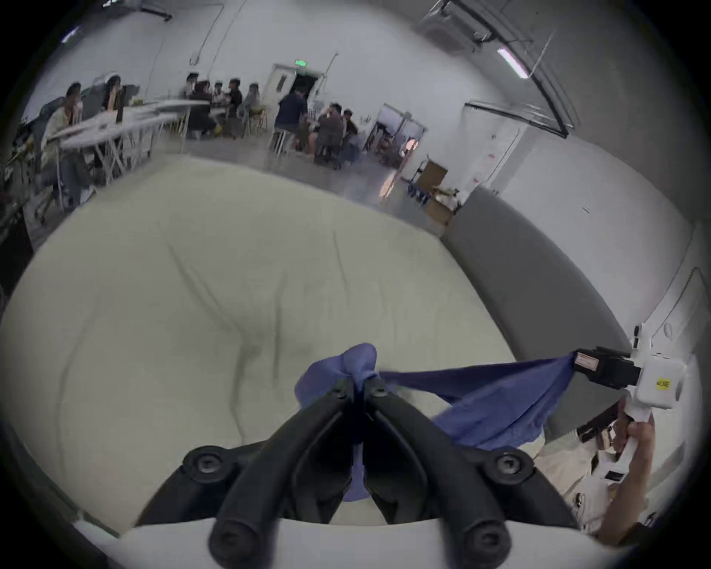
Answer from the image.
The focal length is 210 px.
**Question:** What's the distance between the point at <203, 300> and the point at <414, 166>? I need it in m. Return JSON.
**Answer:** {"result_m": 7.756}

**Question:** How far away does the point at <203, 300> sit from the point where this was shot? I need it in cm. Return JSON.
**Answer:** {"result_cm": 38.5}

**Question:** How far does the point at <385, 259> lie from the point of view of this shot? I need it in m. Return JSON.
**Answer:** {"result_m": 0.853}

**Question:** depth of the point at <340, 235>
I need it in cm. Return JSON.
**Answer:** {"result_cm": 83.4}

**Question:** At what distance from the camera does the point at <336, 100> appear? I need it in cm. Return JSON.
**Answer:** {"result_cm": 460.0}

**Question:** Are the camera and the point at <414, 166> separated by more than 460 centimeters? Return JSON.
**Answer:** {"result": true}

